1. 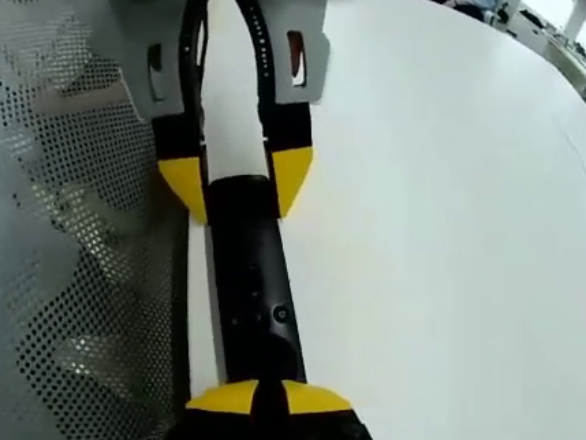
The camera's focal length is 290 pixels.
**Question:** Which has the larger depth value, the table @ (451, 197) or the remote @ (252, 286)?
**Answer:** The table.

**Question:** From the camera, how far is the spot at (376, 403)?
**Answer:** 0.129 m.

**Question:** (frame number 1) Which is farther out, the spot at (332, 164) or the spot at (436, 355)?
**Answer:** The spot at (332, 164).

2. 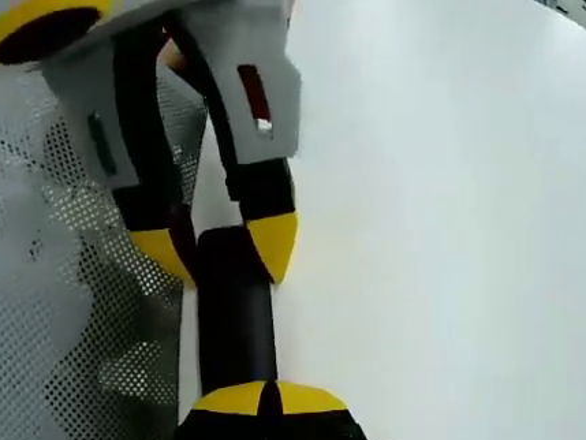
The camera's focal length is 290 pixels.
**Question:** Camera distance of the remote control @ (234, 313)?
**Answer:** 0.130 m.

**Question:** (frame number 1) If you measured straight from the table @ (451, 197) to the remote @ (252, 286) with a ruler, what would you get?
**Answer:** 0.166 m.

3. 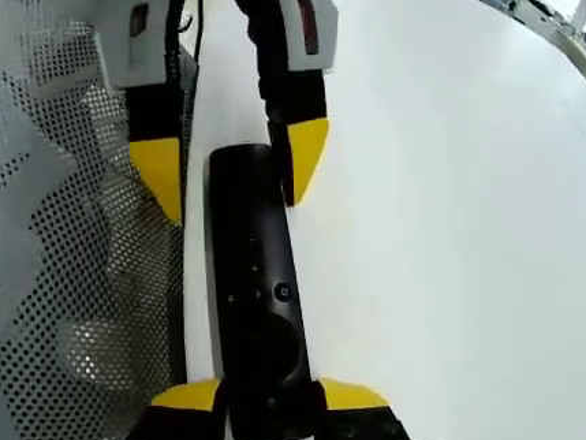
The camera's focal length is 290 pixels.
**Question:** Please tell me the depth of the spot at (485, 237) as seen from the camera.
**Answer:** 0.163 m.

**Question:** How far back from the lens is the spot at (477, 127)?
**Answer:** 0.210 m.

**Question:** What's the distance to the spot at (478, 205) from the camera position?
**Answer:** 0.173 m.

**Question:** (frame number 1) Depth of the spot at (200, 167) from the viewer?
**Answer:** 0.134 m.

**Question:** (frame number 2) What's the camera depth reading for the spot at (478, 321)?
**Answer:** 0.127 m.

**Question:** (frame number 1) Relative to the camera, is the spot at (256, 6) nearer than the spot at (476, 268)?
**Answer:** Yes.

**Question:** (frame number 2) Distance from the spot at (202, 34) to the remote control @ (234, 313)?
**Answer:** 0.118 m.

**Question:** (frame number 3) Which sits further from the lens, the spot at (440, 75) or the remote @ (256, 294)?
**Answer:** The spot at (440, 75).

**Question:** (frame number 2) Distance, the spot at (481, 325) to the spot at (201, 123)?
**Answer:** 0.239 m.

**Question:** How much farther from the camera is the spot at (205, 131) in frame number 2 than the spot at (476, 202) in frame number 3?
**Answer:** 0.033 m.

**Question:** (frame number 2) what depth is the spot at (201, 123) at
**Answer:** 0.215 m.

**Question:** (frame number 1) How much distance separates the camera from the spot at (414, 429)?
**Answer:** 0.122 m.

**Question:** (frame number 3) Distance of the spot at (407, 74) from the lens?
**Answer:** 0.232 m.

